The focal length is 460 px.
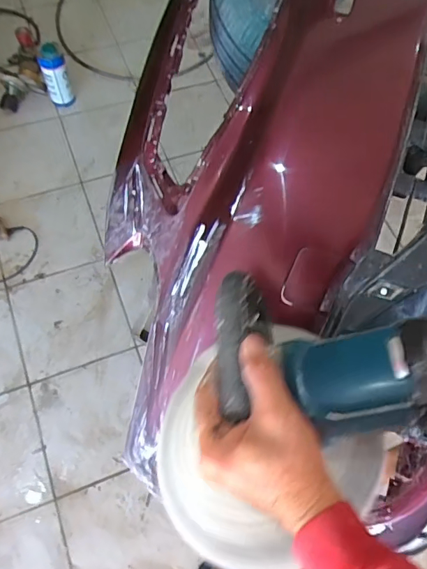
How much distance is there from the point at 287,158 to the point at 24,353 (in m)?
0.903

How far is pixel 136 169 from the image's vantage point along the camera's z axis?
64.3cm

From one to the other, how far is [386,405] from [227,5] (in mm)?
612

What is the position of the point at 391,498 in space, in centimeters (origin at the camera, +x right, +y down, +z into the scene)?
(23.2, 28.1, 59.9)

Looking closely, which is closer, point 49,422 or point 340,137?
point 49,422

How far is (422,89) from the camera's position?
24.34 inches

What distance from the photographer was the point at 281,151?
49.22 inches

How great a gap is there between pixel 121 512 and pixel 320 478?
0.941 m

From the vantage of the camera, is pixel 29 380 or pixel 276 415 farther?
pixel 29 380

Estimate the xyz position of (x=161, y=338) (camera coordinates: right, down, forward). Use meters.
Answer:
(-0.071, 0.074, 0.629)

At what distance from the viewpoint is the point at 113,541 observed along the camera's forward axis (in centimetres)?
107.8

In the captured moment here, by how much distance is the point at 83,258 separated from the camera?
138.4 centimetres

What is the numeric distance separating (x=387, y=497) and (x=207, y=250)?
403mm

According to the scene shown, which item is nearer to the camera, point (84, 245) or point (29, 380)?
point (29, 380)

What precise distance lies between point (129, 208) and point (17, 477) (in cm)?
83.5

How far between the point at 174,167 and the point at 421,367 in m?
1.300

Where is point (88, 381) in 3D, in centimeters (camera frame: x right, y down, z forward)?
(-33.5, 25.9, 122.5)

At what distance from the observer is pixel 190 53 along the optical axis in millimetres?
1738

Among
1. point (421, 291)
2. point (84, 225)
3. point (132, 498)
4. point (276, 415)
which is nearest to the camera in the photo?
point (276, 415)

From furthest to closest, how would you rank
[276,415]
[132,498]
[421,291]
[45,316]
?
[45,316], [132,498], [421,291], [276,415]

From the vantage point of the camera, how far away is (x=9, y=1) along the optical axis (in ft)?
5.944

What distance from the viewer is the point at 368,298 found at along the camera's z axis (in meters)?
0.557

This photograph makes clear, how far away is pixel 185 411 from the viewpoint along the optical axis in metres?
0.548
